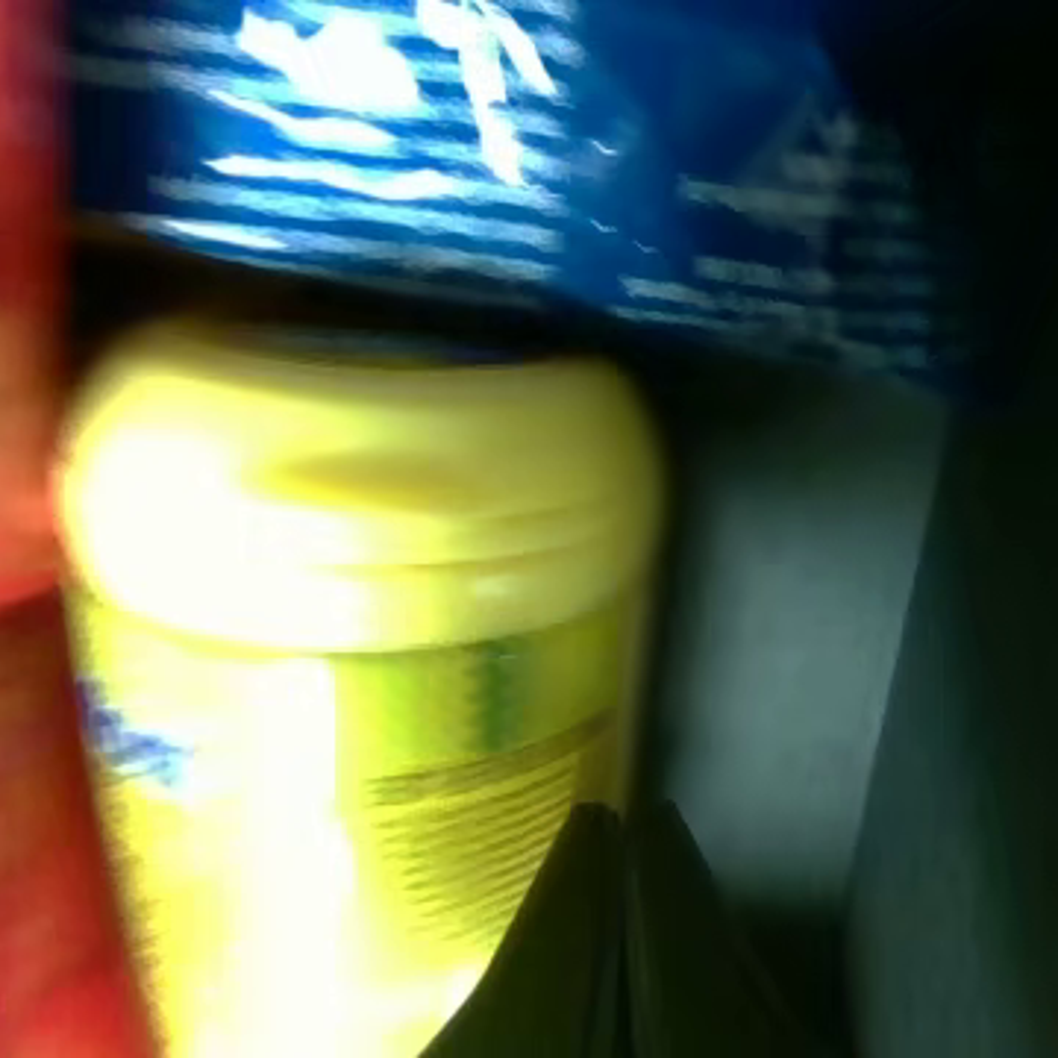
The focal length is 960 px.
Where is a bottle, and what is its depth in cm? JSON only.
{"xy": [360, 509], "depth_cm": 7.8}
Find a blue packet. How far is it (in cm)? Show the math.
Location: (606, 157)
Edge pixels: (74, 59), (921, 200)
Apparent span = √((921 − 74)² + (200 − 59)²) = 859 px
Real span ≈ 7.3 cm
Depth = focal length × real span ÷ apparent span = 960 × 7.3 ÷ 859 = 8.2 cm
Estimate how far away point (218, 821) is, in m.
0.084
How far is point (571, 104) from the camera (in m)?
0.080
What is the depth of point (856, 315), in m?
0.089
